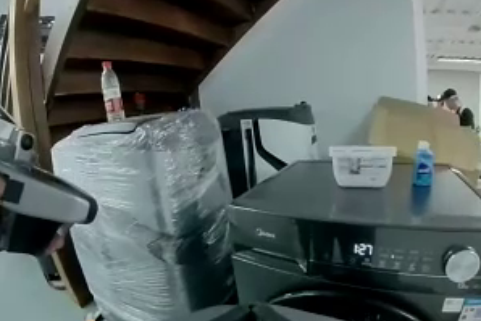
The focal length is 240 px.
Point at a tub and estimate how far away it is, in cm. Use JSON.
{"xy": [363, 166], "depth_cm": 57.1}
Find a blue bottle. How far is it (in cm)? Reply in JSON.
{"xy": [425, 166], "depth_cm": 54.6}
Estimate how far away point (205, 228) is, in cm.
90.2
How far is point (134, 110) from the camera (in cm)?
160.5
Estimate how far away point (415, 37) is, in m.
1.336
